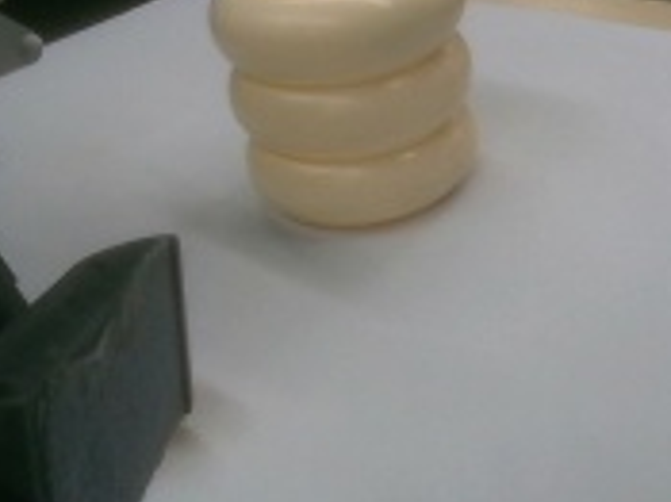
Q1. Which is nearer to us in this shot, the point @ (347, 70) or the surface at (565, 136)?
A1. point @ (347, 70)

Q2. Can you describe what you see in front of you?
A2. A glossy, cream-coloured object with three rounded, ring-like tiers stands on a plain pale surface, with its top cut off by the edge of the view. A dark gripper finger reaches in from the lower left, and the image is a little blurry.

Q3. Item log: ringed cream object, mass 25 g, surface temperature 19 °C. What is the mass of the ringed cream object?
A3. 25 g

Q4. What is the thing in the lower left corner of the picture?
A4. It's a dark, blocky gripper finger, most likely your own.

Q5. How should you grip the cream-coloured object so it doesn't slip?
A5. Gently but firmly, around its sides.

